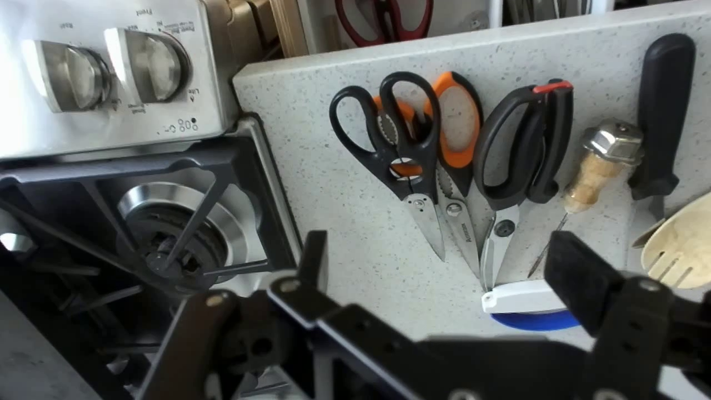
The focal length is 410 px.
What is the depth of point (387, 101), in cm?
29.8
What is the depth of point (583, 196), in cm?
33.0
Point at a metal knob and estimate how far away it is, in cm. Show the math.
Location: (68, 71)
Opposite edges: (66, 44), (66, 111)
Span in pixels = 111 - 44 = 67 px
Actual span ≈ 5.1 cm
Depth = focal length * actual span / span in pixels = 410 * 5.1 / 67 = 31.2 cm
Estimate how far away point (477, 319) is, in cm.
46.4
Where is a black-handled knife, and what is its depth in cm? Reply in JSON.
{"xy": [667, 68], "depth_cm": 27.4}
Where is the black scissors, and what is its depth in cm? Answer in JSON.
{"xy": [539, 145], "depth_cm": 30.8}
